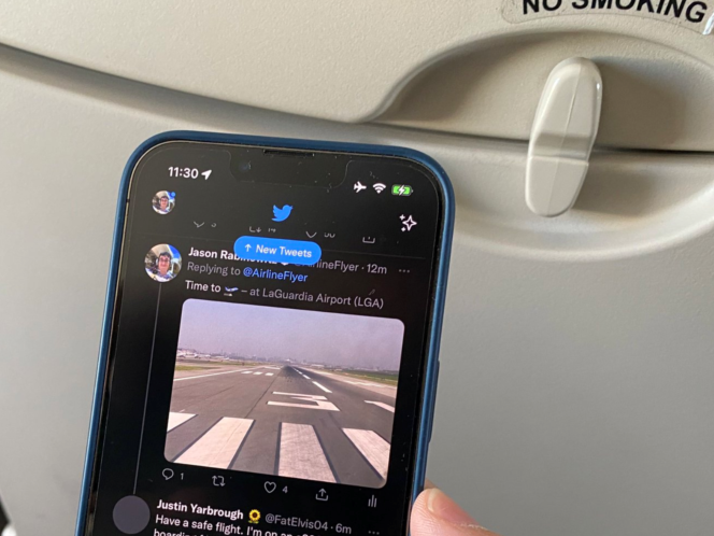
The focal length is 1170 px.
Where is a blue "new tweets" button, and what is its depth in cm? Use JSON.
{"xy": [277, 250], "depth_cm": 25.4}
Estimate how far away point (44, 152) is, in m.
0.248
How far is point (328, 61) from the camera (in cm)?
22.5
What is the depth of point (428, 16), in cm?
21.8
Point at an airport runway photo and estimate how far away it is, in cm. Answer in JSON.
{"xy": [284, 420], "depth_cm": 25.6}
